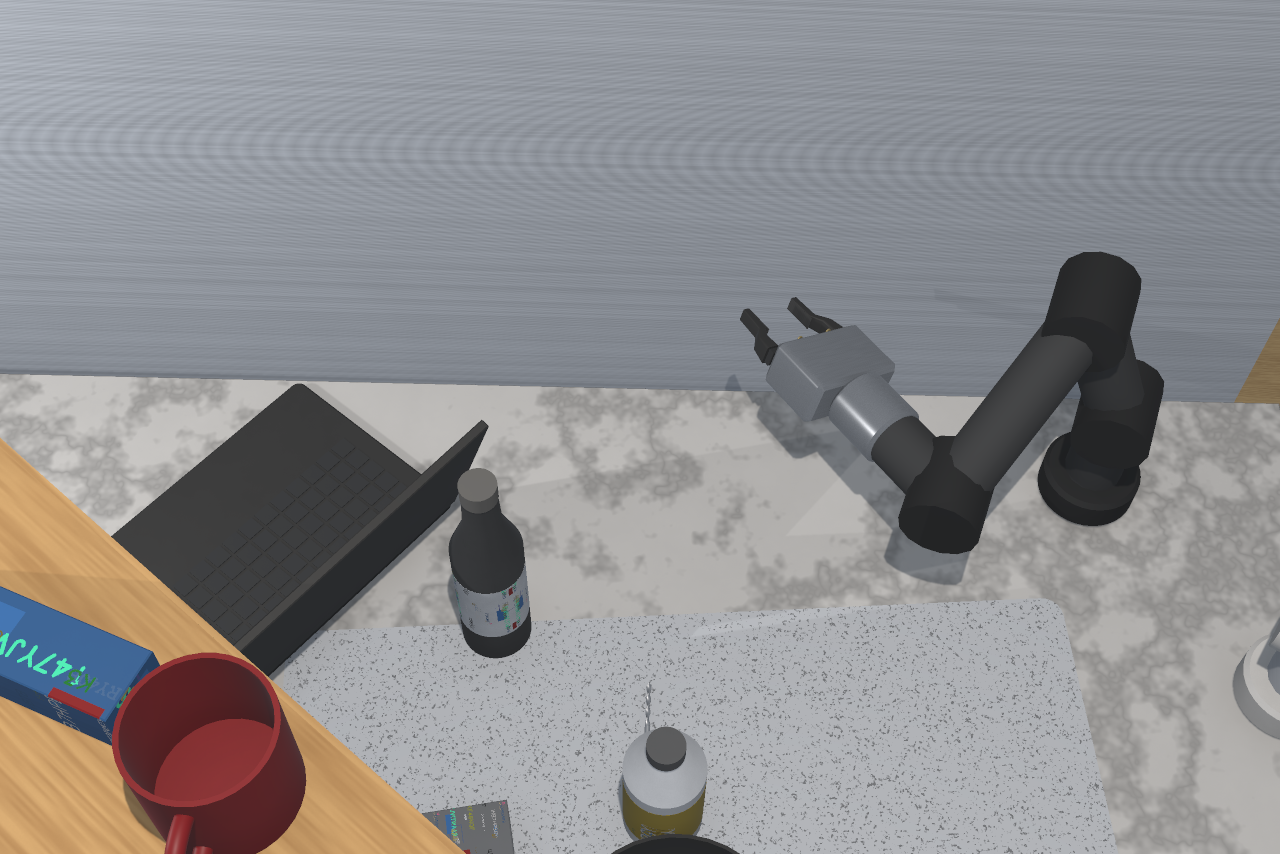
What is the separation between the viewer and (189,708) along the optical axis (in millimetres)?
839

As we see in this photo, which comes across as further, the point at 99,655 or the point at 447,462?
the point at 447,462

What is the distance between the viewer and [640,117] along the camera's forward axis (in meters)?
1.371

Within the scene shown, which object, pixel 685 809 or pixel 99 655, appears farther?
pixel 685 809

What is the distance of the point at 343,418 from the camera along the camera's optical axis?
150.9 centimetres

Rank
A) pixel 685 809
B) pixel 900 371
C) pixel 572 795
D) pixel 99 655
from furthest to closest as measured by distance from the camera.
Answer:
1. pixel 900 371
2. pixel 572 795
3. pixel 685 809
4. pixel 99 655

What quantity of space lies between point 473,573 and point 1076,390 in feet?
2.417

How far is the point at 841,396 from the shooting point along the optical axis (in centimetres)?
135.7

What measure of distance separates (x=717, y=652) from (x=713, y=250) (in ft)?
1.252

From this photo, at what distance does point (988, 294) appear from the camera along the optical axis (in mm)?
1555

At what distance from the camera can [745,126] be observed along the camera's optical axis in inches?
54.21

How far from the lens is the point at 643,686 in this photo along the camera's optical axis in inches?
53.85

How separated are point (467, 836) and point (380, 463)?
1.259ft

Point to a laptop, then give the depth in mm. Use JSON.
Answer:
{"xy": [289, 523], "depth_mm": 1442}

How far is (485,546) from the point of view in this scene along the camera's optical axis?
1.248 m

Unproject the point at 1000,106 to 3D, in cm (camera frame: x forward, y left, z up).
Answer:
(135.1, -30.3, 27.0)

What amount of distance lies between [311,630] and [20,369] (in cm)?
54.6

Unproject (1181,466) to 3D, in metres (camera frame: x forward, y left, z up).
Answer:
(1.501, -0.506, -0.037)
